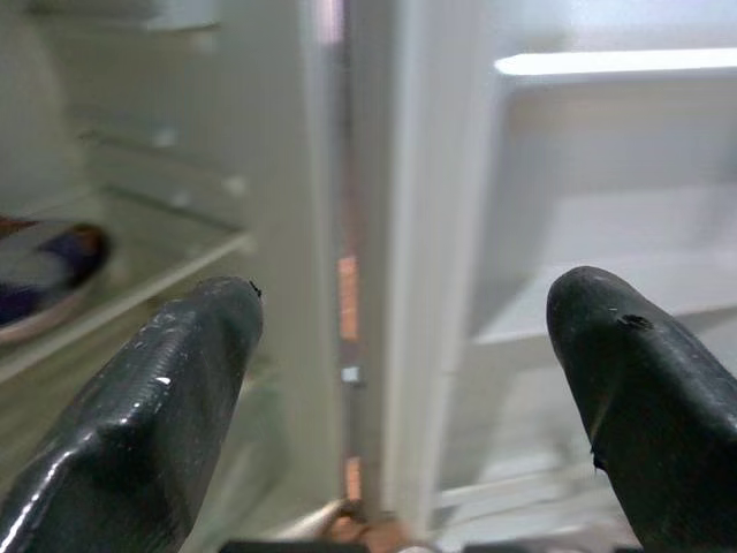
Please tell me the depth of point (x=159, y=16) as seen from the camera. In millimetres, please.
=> approx. 334 millimetres
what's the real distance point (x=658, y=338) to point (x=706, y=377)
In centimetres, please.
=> approx. 0.8 centimetres
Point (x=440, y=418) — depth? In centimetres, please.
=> approx. 41.8 centimetres
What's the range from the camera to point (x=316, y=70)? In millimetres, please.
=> approx. 320 millimetres
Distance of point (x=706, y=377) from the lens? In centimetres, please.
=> approx. 6.1 centimetres
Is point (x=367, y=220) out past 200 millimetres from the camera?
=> yes
